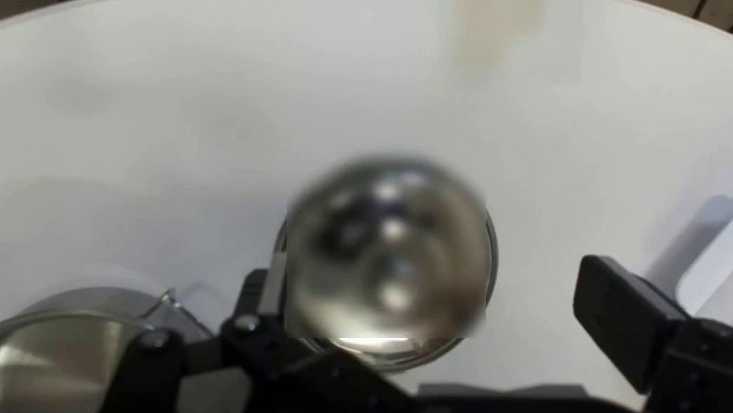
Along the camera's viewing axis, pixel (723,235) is 21 cm out.
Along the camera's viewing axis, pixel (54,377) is 18 cm out.
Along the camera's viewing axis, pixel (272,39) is 19 cm out.
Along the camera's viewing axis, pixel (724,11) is 98 cm out.
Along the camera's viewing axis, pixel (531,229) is 22 cm out.
